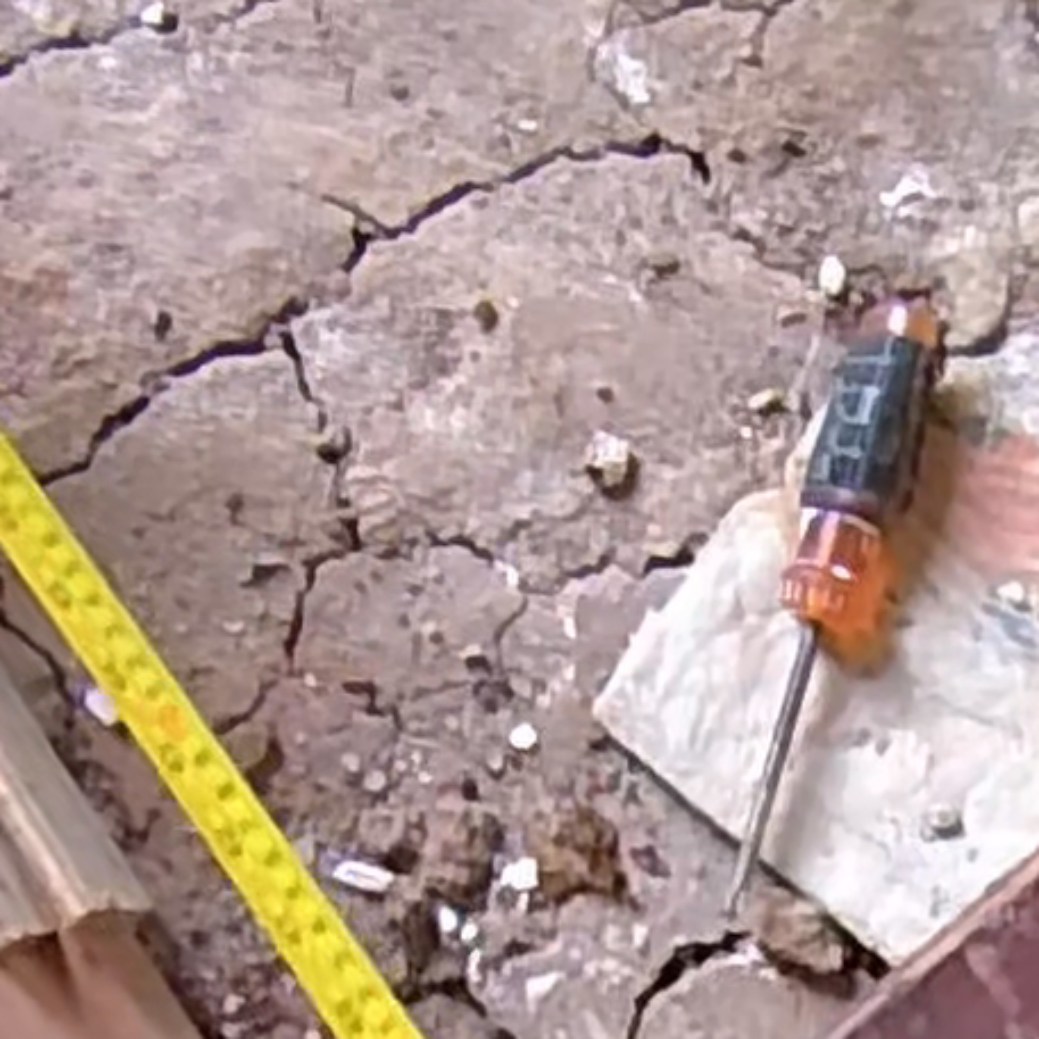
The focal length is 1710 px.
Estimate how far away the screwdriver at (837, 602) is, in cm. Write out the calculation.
Edge pixels: (868, 313), (743, 896)
Physical size across the line of sight ≈ 18.8 cm
Apparent size = sqrt((868 - 743)^2 + (896 - 313)^2) = 596 px
Distance = focal length * physical size / apparent size = 1710 * 18.8 / 596 = 53.9 cm
